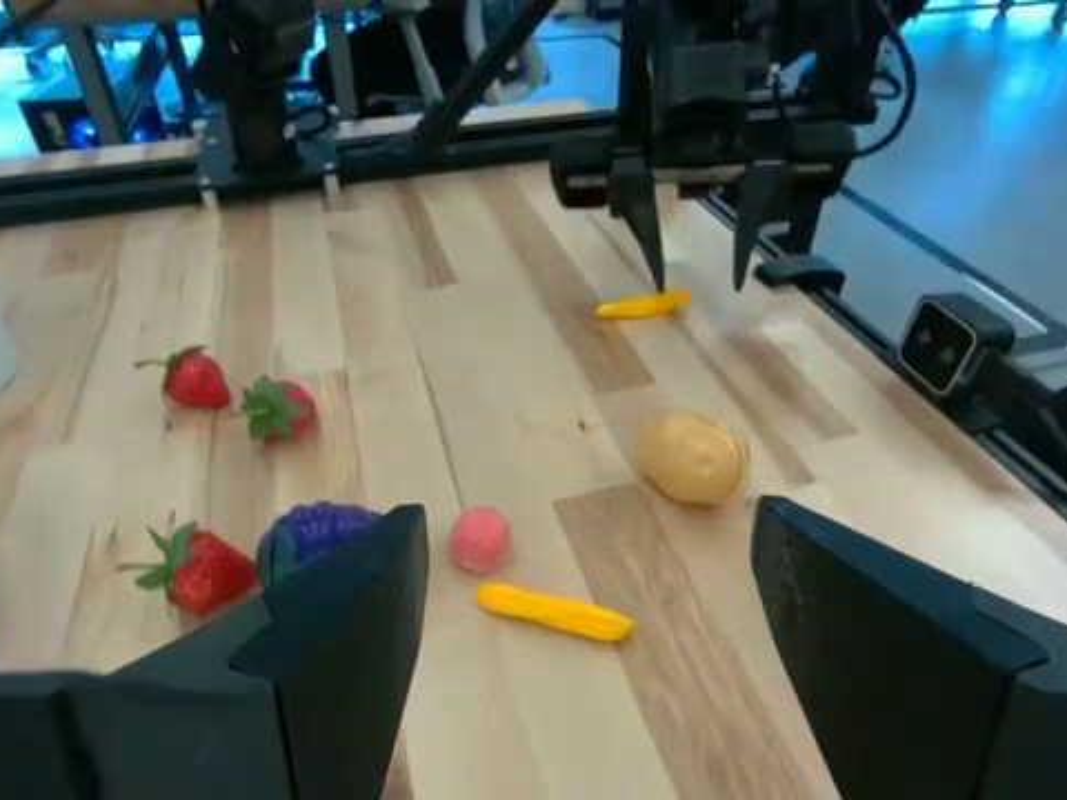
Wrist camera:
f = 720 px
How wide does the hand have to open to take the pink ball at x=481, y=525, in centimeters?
2.5
